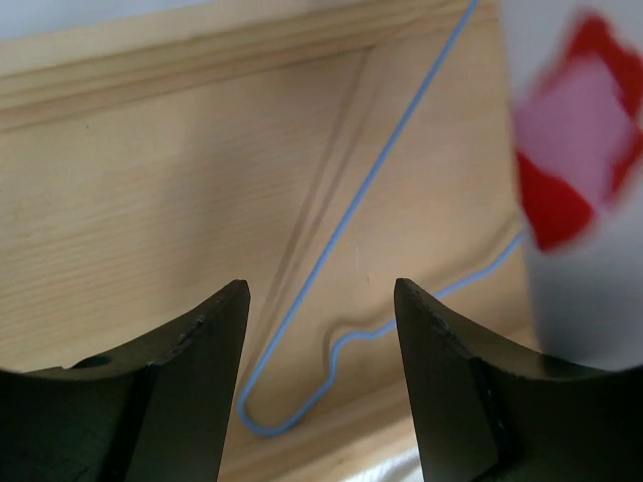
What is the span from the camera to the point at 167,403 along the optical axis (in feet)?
0.246

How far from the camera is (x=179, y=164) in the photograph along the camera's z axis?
0.224 meters

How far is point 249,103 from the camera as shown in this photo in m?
0.236

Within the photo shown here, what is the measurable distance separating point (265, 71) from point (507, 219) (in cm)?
18.2

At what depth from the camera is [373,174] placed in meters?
0.244

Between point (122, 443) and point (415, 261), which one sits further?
point (415, 261)

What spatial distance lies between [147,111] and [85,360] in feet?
0.605

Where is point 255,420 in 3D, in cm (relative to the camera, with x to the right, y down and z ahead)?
(-3.7, 9.8, 21.3)

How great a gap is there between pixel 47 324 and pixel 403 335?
183 millimetres

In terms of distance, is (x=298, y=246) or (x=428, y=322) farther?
(x=298, y=246)

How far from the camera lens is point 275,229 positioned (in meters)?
0.229

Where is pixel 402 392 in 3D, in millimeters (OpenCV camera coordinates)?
(46, 87, 224)

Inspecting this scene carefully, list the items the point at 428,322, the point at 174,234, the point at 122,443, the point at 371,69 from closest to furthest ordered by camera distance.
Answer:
1. the point at 122,443
2. the point at 428,322
3. the point at 174,234
4. the point at 371,69

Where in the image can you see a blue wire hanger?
[342, 226]

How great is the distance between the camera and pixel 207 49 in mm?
204

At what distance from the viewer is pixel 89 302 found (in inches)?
8.11

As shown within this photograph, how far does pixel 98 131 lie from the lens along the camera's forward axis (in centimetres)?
21.7

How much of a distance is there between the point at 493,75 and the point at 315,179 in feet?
0.489
